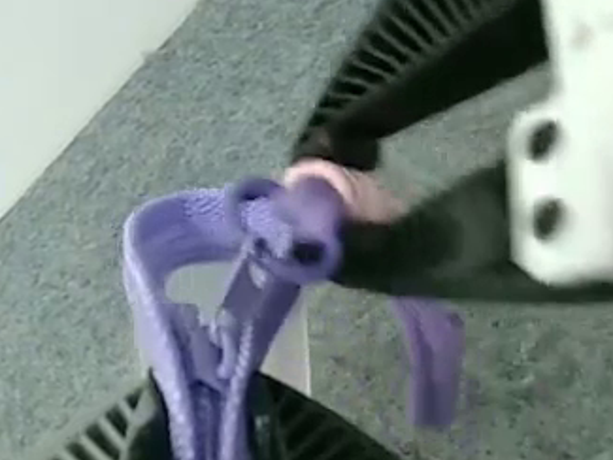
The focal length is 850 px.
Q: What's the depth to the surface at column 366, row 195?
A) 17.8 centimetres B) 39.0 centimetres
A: A) 17.8 centimetres
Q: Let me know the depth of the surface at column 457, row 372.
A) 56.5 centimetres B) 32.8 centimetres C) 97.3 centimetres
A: B) 32.8 centimetres
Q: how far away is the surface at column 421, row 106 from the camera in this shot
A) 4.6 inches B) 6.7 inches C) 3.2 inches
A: B) 6.7 inches
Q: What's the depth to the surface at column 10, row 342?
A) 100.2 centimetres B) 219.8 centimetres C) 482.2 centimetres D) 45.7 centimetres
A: D) 45.7 centimetres
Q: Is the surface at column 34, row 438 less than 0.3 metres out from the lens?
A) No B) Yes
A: A) No
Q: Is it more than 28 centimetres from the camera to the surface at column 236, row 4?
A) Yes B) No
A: A) Yes
